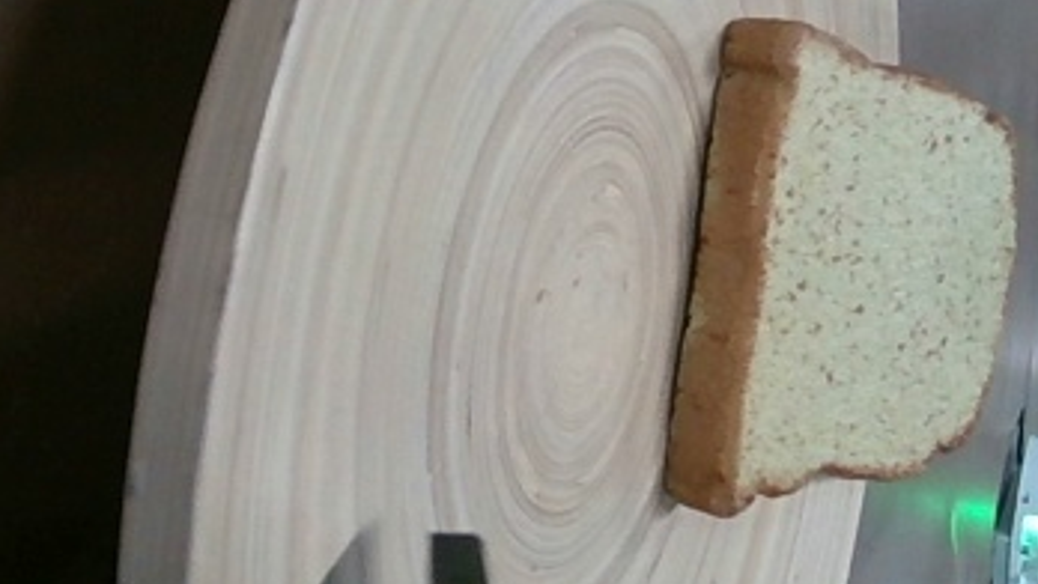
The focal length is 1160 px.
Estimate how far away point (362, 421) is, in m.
0.159
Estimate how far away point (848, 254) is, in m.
0.289
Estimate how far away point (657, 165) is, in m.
0.261
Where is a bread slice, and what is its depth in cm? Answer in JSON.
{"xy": [854, 260], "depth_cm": 29.1}
